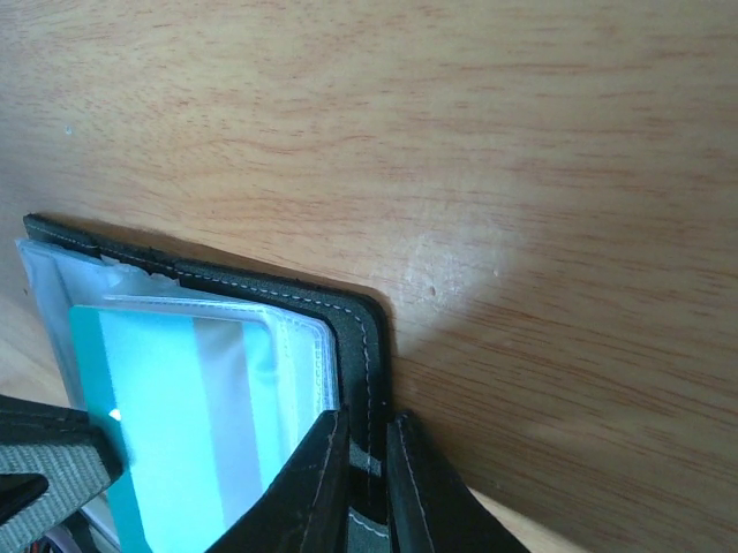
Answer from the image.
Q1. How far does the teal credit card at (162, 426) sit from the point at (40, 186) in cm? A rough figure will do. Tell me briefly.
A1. I get 9 centimetres.

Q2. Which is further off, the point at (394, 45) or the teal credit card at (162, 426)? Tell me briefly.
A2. The teal credit card at (162, 426) lies farther out.

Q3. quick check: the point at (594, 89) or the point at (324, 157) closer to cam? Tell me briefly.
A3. Pretty sure it's the point at (594, 89).

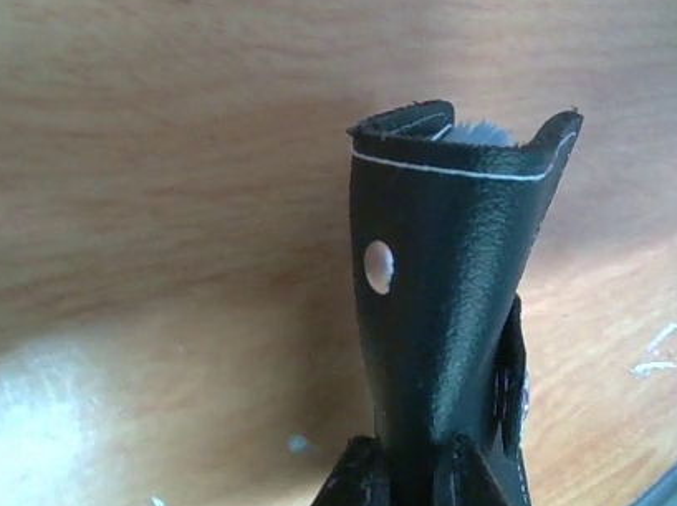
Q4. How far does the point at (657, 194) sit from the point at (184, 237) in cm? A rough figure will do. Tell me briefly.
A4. I get 20 centimetres.

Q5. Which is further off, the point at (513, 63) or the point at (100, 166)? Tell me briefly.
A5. The point at (513, 63) lies farther out.

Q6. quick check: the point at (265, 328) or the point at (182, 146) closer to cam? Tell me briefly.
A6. Pretty sure it's the point at (182, 146).

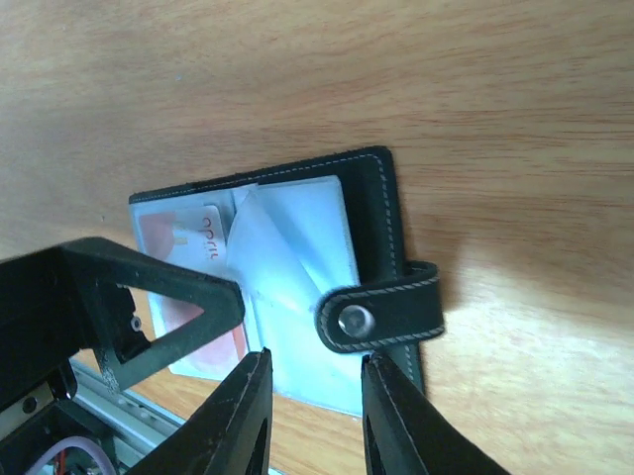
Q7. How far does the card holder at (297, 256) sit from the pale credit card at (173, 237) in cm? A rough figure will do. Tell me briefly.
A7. I get 7 centimetres.

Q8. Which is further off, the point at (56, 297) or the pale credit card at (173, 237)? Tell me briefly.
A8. The pale credit card at (173, 237) lies farther out.

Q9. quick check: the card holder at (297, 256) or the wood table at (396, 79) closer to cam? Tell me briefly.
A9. Pretty sure it's the wood table.

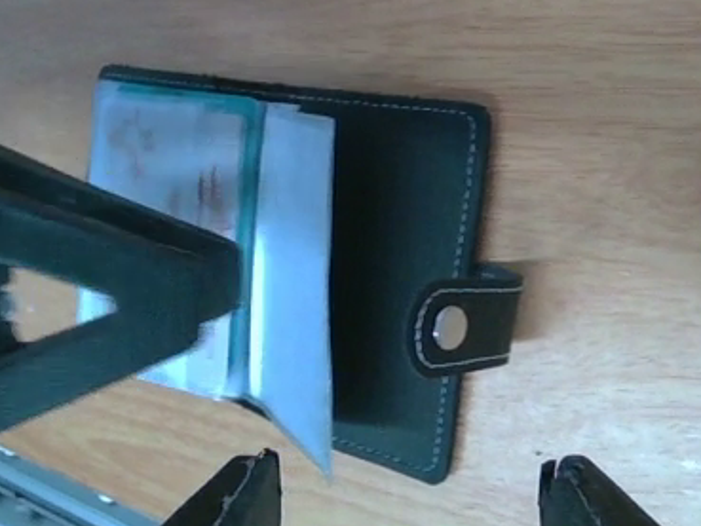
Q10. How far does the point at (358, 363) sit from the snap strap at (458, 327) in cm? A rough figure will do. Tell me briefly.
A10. I get 5 centimetres.

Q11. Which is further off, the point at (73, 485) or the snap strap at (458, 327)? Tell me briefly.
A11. The point at (73, 485) lies farther out.

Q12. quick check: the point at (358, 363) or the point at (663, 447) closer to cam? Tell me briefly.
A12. Pretty sure it's the point at (663, 447).

